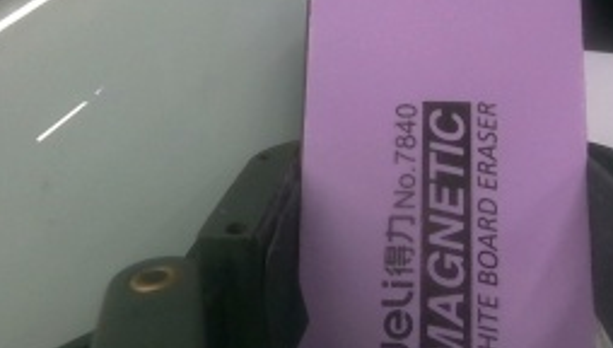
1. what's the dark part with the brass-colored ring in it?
part of the gripper
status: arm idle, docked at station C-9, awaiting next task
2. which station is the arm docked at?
C-9
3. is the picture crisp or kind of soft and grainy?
a bit soft and grainy
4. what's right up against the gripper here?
a purple whiteboard eraser
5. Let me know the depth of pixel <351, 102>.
8.2 cm
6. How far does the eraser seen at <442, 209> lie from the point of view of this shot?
7.8 cm
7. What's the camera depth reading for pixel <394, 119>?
8.0 cm
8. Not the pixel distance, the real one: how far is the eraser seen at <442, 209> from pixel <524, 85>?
2.3 cm
